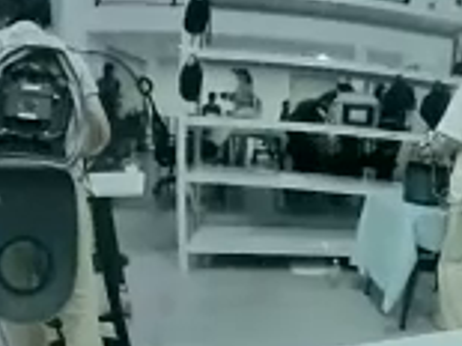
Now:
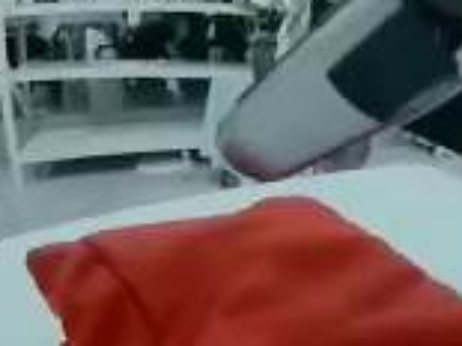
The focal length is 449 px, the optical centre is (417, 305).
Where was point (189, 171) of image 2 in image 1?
[336, 276]
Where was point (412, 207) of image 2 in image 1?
out of view
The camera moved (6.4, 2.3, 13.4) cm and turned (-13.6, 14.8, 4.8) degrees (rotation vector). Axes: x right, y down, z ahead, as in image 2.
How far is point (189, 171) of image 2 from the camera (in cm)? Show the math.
In image 1: (336, 276)
Lens distortion: too large to triangulate
Depth by eye ≈ 259.4 cm
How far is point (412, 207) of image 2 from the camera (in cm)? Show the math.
In image 1: out of view, so can't triangulate
Depth by eye ≈ 48.6 cm
